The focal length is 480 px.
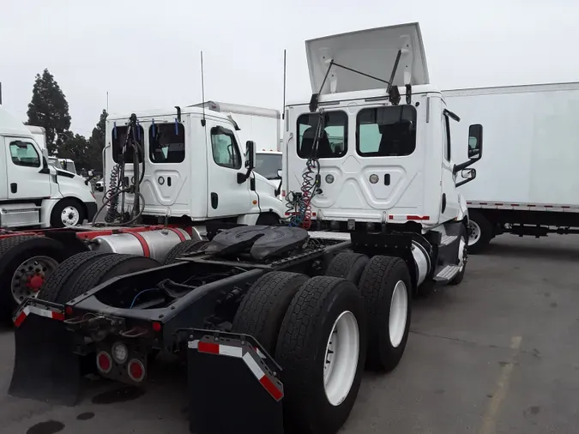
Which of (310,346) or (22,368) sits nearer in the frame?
(310,346)

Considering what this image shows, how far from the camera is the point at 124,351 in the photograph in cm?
300

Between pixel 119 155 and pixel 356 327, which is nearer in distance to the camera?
pixel 356 327

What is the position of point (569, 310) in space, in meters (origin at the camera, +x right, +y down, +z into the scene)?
(3.73, 1.24, 6.42)

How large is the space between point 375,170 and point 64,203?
7567 millimetres

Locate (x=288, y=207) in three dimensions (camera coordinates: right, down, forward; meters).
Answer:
(-0.01, -0.12, 6.36)

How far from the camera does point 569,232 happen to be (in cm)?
1048

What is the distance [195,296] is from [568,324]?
15.9 feet

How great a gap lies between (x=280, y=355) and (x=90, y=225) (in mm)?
4967

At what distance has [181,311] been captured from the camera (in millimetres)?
2959

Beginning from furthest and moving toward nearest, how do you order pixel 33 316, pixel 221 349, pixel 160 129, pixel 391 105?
1. pixel 160 129
2. pixel 391 105
3. pixel 33 316
4. pixel 221 349

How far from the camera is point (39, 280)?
538cm

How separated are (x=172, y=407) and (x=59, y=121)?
6688 cm

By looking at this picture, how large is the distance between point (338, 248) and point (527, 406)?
213cm

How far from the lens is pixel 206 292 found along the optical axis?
3193 millimetres

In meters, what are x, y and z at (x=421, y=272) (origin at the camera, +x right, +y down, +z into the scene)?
(1.53, 0.64, 5.57)

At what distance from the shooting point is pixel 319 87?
6754mm

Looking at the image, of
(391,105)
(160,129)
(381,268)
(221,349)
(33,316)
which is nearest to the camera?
(221,349)

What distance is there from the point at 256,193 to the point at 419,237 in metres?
3.49

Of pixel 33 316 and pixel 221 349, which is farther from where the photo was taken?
pixel 33 316

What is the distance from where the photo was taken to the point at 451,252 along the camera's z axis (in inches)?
270

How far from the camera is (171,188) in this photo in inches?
281

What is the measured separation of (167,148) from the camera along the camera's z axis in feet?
23.5
